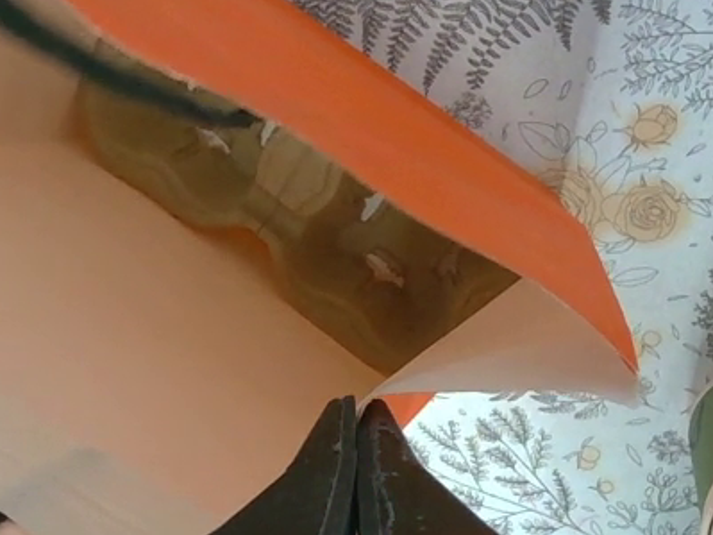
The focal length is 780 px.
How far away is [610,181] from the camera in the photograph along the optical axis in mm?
362

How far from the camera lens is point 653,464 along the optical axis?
0.387 m

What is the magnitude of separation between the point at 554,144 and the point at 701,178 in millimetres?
68

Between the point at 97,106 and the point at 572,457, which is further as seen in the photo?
the point at 572,457

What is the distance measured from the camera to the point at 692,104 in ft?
1.139

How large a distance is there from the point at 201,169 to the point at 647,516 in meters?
0.287

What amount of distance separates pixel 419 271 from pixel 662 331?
12.2cm

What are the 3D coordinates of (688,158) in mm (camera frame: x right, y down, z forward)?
(151, -49, 352)

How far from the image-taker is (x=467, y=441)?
0.407 m

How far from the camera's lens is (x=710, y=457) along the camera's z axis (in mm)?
302

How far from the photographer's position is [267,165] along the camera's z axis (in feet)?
1.207

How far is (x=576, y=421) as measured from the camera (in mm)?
391

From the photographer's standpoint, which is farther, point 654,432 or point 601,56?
point 654,432

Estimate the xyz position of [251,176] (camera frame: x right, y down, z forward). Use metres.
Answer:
(-0.050, -0.043, 0.370)

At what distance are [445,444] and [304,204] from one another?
150 millimetres

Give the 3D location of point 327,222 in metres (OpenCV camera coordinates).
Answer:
(-0.014, -0.021, 0.369)

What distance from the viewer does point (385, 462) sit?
0.344ft

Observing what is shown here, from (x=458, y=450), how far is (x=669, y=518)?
11.4 cm

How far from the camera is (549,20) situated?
1.159 ft

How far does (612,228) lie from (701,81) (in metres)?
0.074
